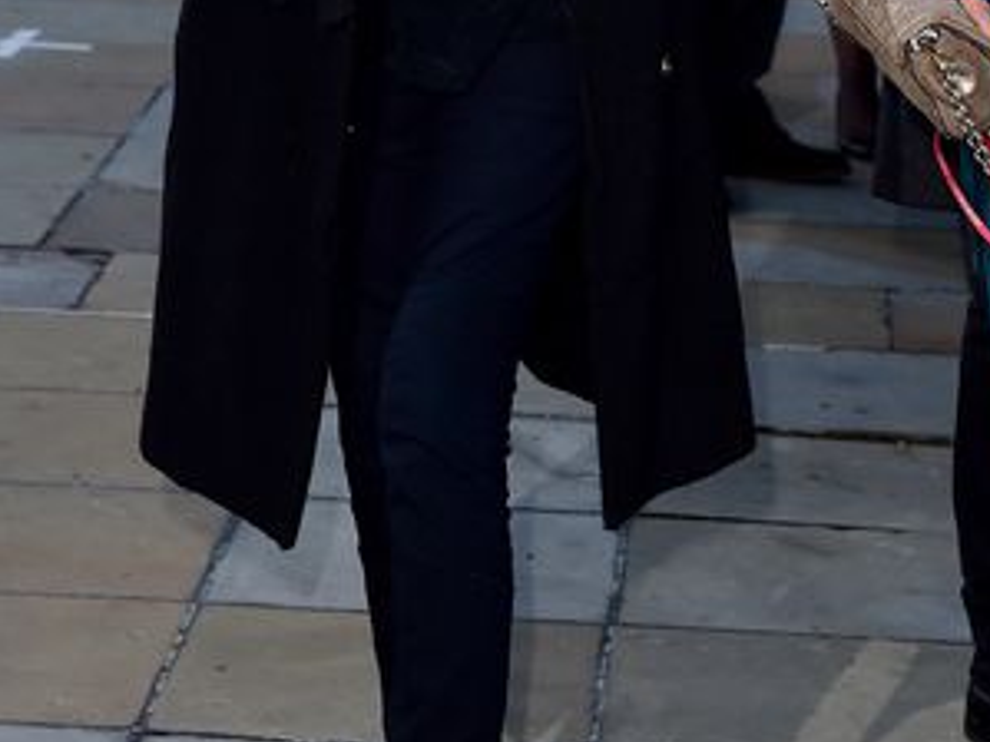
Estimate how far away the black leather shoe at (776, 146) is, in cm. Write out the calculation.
Edges: (732, 100), (840, 184)
True size across the view ≈ 24.8 cm
Size in pixels = sqrt((840 - 732)^2 + (184 - 100)^2) = 137 px
Focal length ≈ 4460 px
Depth = focal length * true size / size in pixels = 4460 * 24.8 / 137 = 807.4 cm
